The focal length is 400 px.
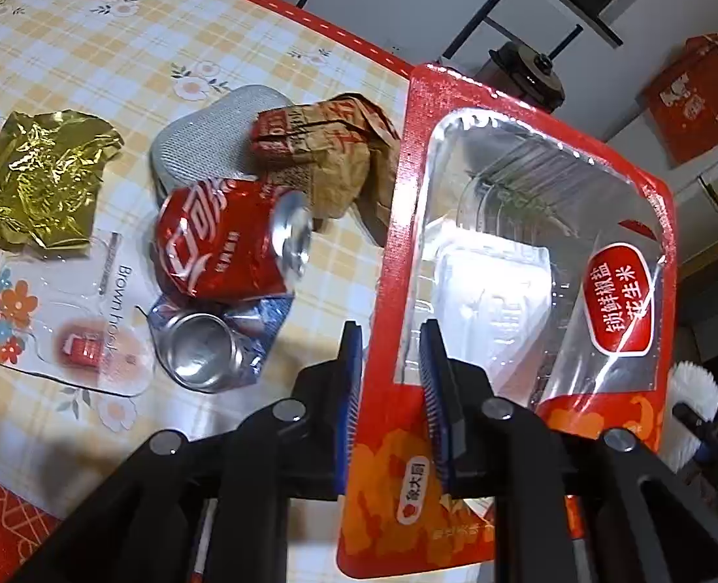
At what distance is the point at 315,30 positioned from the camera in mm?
471

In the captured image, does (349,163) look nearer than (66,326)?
No

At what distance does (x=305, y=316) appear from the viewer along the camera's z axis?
0.306 meters

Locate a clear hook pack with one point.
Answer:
(50, 320)

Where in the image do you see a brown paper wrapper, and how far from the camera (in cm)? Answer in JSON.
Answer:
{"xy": [325, 151], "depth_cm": 29.4}

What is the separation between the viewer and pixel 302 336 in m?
0.299

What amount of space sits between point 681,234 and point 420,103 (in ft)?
5.315

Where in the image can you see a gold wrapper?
[37,183]

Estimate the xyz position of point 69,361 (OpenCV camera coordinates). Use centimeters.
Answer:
(-18.4, 5.1, 20.6)

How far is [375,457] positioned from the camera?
0.104 meters

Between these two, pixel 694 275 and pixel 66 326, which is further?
pixel 694 275

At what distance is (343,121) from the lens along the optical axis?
0.304m

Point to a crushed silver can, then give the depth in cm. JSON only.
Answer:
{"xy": [204, 346], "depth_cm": 24.1}

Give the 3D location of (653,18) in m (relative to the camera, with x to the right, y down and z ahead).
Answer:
(1.126, -1.007, 0.957)

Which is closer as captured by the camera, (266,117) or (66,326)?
(66,326)

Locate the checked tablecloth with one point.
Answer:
[31, 33]

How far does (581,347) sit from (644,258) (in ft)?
0.156

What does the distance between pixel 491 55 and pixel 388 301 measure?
120.9 centimetres

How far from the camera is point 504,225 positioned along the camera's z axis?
14.0 cm

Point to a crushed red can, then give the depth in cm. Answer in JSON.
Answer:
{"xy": [227, 242], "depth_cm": 25.2}

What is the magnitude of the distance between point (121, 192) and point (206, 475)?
27.8cm

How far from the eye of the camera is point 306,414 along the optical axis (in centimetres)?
8.2

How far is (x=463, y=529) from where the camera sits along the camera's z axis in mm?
104
